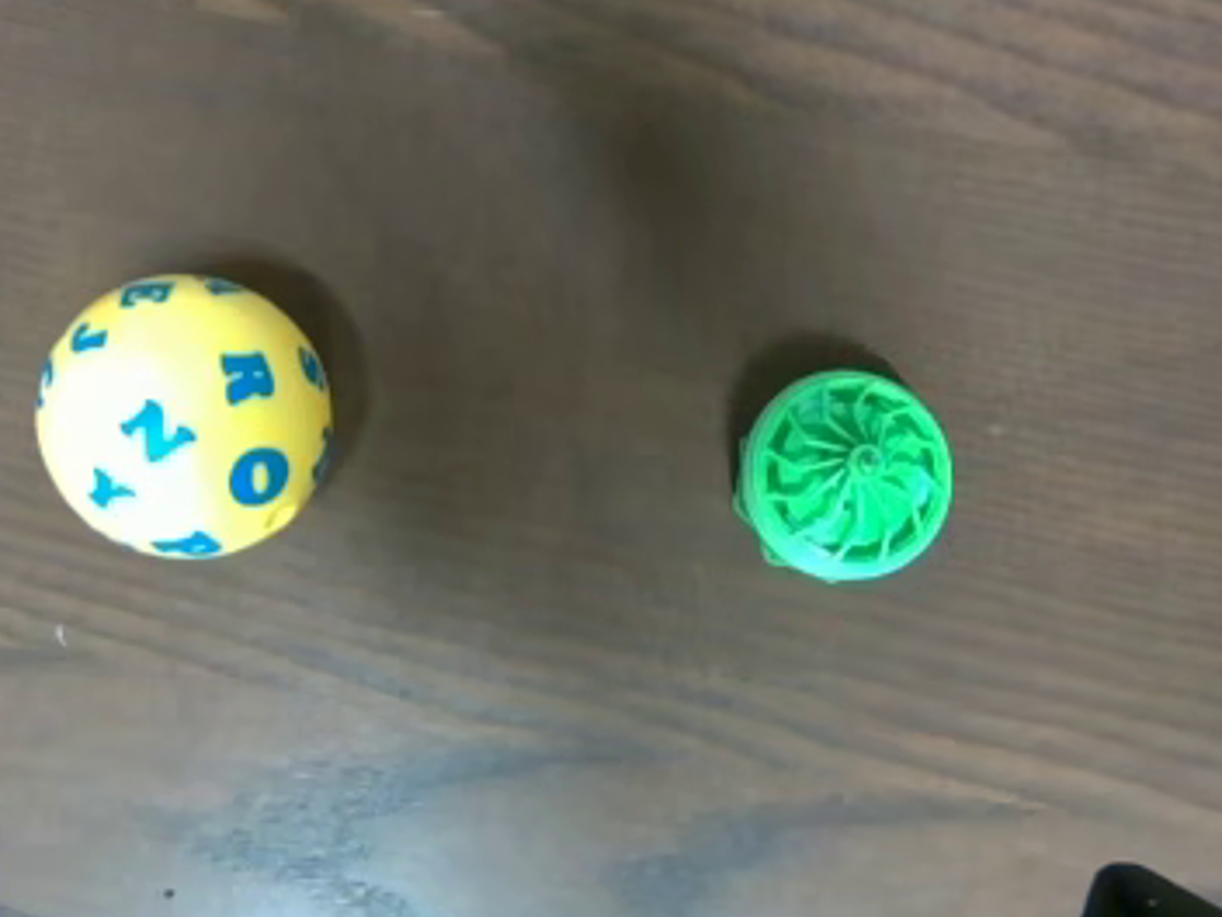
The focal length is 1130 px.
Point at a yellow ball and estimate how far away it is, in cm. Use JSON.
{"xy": [182, 380], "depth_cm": 23.6}
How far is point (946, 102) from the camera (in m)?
0.315
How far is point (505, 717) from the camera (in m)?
0.292
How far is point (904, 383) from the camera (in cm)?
30.5
